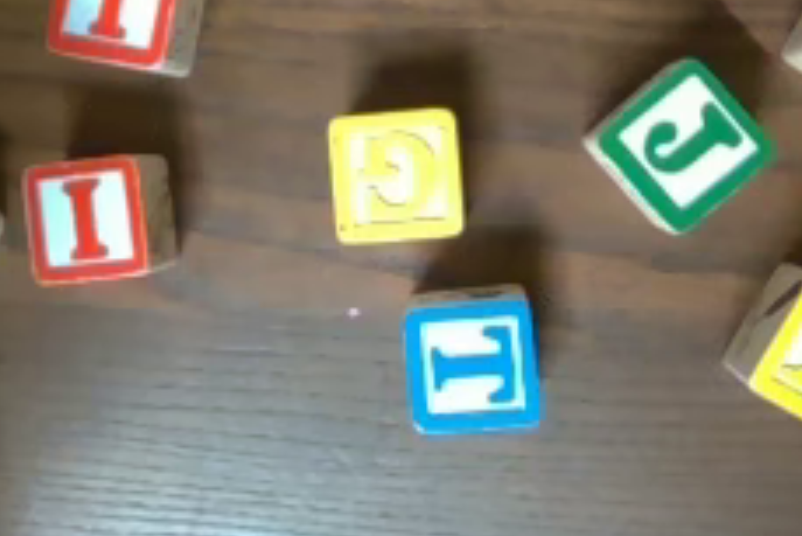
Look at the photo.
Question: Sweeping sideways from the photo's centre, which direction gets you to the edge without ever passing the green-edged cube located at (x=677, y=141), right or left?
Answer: left

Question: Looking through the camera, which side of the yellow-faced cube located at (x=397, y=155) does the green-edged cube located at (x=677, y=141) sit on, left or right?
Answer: right

